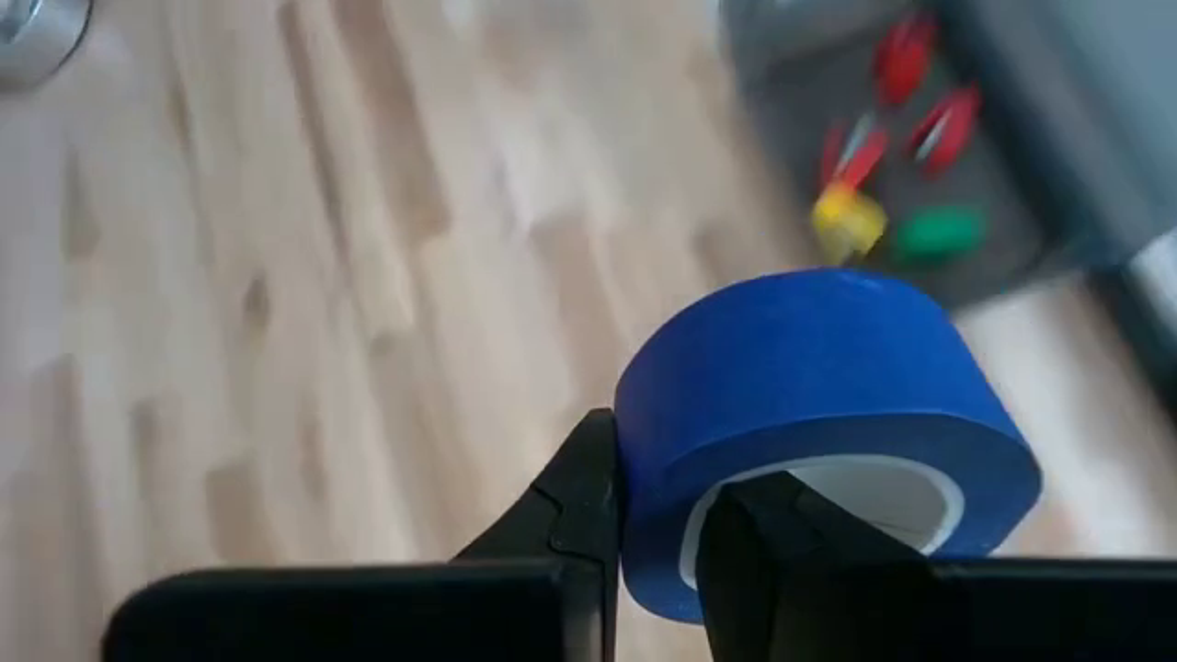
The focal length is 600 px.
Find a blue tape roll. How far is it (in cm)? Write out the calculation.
Position in the image: (811, 377)
Opposite edges: (627, 473), (990, 388)
Apparent size = sqrt((990 - 627)**2 + (473 - 388)**2) = 373 px
Actual size ~ 5.1 cm
Distance = focal length * actual size / apparent size = 600 * 5.1 / 373 = 8.2 cm
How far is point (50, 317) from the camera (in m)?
0.440
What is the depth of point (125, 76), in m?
0.469
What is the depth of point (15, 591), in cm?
40.3
